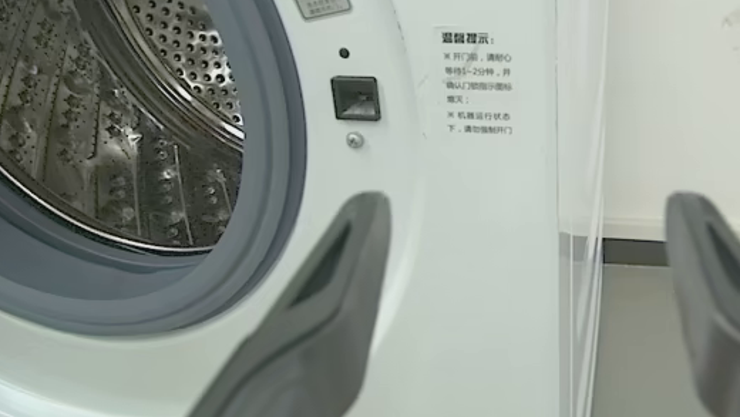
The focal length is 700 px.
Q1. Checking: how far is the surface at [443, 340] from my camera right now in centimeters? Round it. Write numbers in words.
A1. Thirty-seven centimetres

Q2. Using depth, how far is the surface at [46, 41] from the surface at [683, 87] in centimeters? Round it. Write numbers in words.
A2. Seventy-two centimetres

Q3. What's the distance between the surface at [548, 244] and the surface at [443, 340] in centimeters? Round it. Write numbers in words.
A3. Nine centimetres

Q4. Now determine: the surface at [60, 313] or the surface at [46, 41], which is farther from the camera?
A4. The surface at [46, 41]

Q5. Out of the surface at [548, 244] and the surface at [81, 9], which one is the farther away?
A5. The surface at [81, 9]

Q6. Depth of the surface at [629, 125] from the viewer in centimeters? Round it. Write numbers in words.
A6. Eighty-eight centimetres

